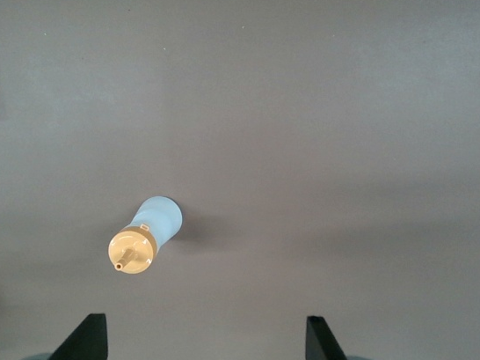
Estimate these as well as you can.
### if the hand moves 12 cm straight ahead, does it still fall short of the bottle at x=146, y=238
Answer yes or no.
yes

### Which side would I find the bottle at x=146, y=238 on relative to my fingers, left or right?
left

